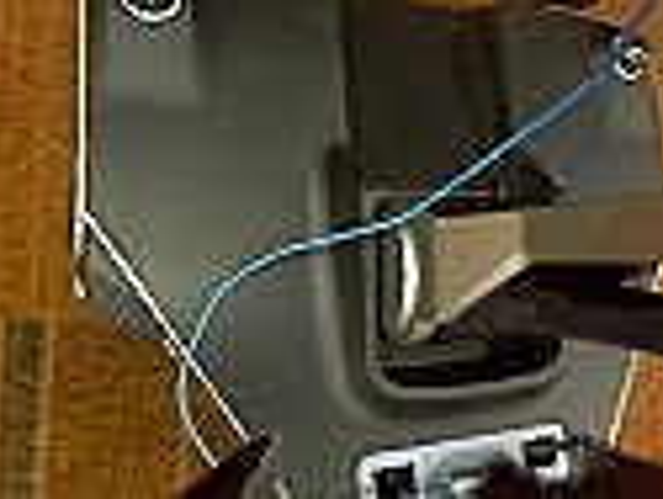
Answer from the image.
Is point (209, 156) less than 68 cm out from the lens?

Yes.

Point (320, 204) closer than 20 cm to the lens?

No.

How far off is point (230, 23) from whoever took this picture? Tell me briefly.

Relative to the camera, point (230, 23) sits at a depth of 42.7 cm.

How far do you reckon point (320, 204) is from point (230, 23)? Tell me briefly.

The 3D distance between point (320, 204) and point (230, 23) comes to 17.9 cm.

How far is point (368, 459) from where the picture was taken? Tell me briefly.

The range from the camera to point (368, 459) is 40.7 cm.

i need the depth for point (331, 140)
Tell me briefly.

Point (331, 140) has a depth from the camera of 43.2 cm.

